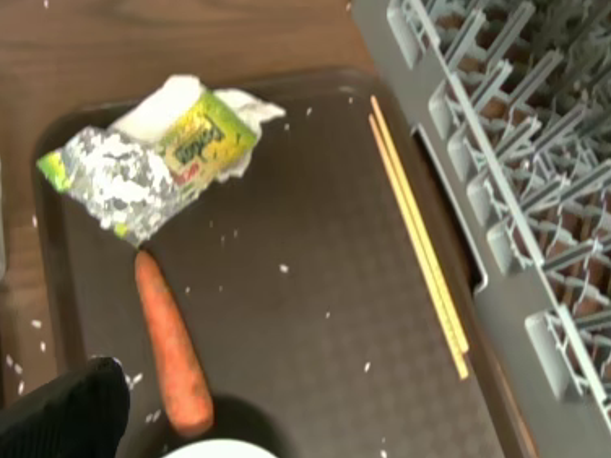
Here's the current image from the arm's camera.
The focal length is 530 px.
With respect to the gripper, is the orange carrot at pixel 181,374 located on the left or on the right?
a) right
b) left
-> b) left
Could you tell me how far to the left or right the black tray at pixel 306,216 is from the fingers?
a) 6 cm left
b) 6 cm right
-> a) 6 cm left
